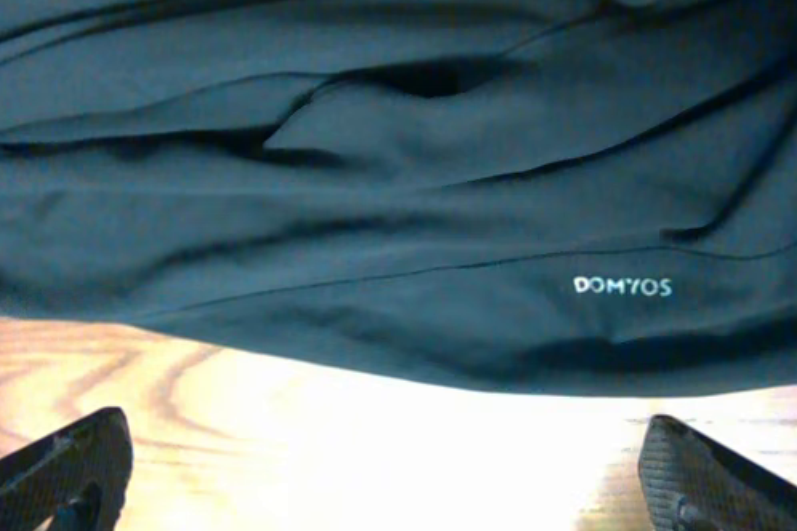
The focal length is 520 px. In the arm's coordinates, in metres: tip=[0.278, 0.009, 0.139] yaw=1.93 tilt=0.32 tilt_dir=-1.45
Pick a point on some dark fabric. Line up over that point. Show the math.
Dark fabric: at (343, 171)
Going straight down, the gripper lands at: (492, 228)
Error right in the picture ~ -0.071 m
Error up in the picture ~ 0.020 m
Picture right, in the arm's axes = (cos(yaw), sin(yaw)) = (cos(1.93), sin(1.93)) = (-0.352, 0.936)
Picture up, in the arm's axes = (-sin(yaw), cos(yaw)) = (-0.936, -0.352)
Move = error right * picture right + error up * picture up = -0.071 * (-0.352, 0.936) + 0.020 * (-0.936, -0.352) = (0.006, -0.073) m
Goal = tip + move = (0.278, 0.009) + (0.006, -0.073) = (0.284, -0.064) m
Length of the move = sqrt(0.006**2 + (-0.073)**2) = 0.073 m
Lined up before the move (within 0.02 m)? 0.073 >= 0.02, so no
